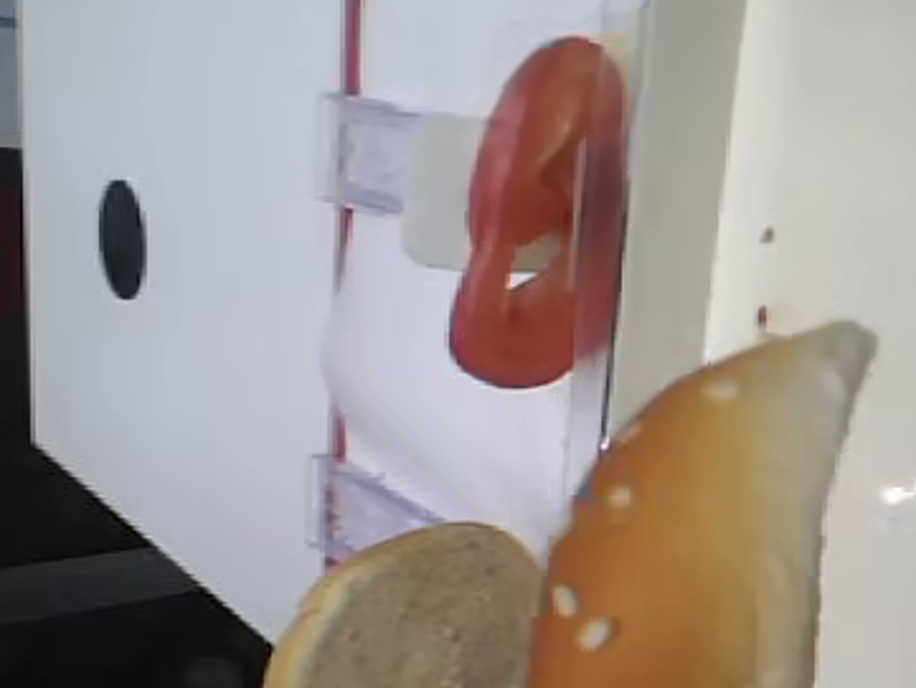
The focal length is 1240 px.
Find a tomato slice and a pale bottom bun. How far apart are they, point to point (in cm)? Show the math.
Tomato slice: pixel (546, 178), depth ≈ 31.6 cm
Pale bottom bun: pixel (402, 661), depth ≈ 34.0 cm
Offset in the image plane ≈ 13.3 cm
Depth offset = 34.0 - 31.6 = 2.4 cm
Total distance = √(offset in the image plane² + depth offset²) = √(13.3² + 2.4²) = 13.5 cm
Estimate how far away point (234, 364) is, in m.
0.524
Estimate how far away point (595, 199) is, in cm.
31.0
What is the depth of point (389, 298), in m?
0.419
